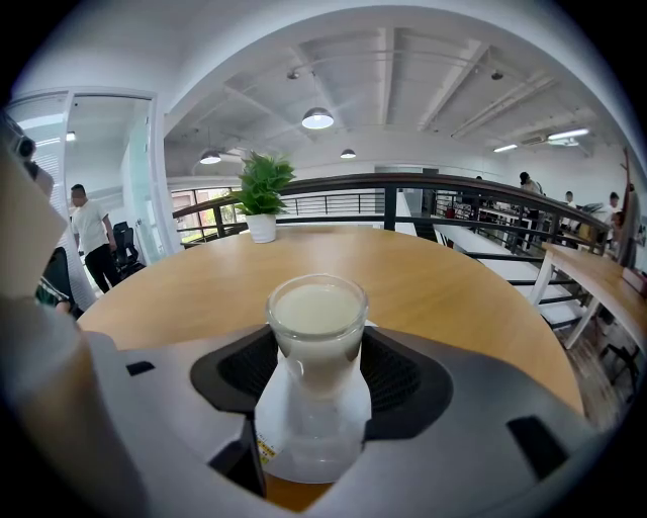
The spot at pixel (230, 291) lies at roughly 9.0 in from the camera.
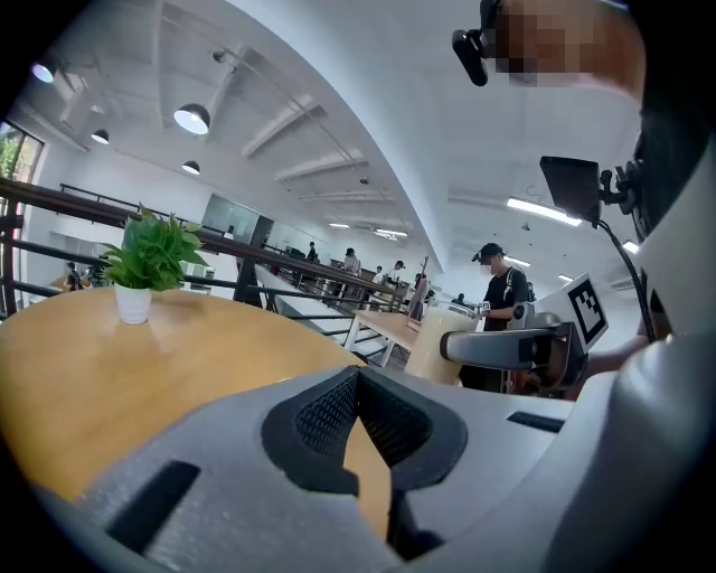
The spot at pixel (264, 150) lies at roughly 148.3 in from the camera.
